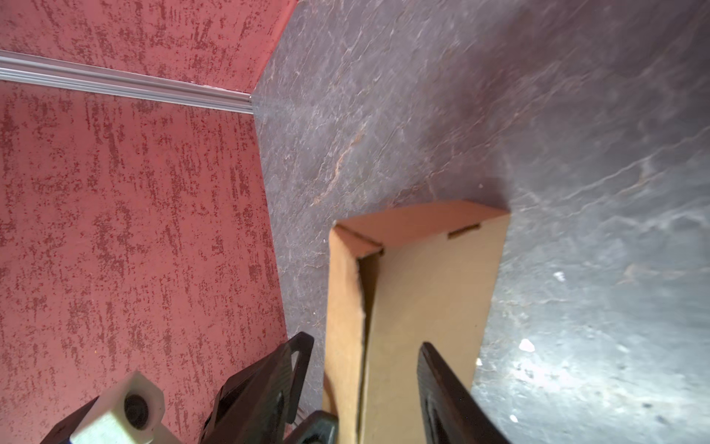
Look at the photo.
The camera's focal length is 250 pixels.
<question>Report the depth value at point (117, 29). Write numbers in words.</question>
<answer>forty-two centimetres</answer>
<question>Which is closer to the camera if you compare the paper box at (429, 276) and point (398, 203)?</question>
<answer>the paper box at (429, 276)</answer>
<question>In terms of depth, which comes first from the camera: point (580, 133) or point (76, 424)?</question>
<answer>point (76, 424)</answer>
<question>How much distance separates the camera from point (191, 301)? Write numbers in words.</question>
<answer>fifty-four centimetres</answer>
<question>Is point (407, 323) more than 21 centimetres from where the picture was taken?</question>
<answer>no</answer>
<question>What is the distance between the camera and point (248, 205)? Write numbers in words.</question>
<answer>sixty-five centimetres</answer>
